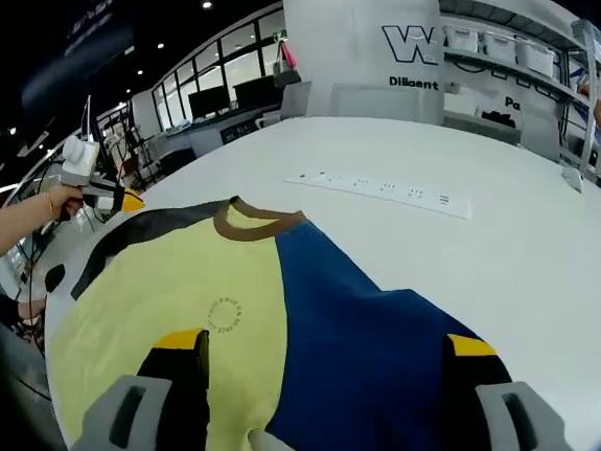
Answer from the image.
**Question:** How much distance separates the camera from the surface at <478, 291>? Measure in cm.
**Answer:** About 14.0 centimeters.

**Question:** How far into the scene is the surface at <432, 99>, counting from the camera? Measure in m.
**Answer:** About 1.709 meters.

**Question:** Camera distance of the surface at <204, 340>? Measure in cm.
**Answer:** About 9.4 centimeters.

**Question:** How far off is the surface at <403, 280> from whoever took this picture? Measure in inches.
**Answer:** About 6.7 inches.

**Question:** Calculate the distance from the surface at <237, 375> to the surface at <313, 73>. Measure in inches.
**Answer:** About 106.7 inches.

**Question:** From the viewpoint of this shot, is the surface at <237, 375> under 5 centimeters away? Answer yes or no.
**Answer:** No.

